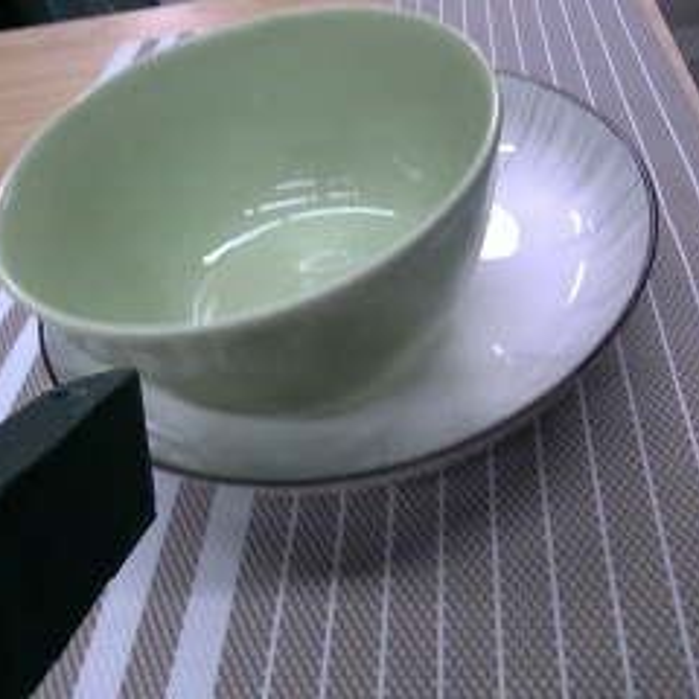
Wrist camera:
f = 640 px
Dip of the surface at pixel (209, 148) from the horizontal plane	75 deg
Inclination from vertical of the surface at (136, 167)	14 deg
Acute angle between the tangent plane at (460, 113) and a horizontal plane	79 deg
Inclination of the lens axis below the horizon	47 deg
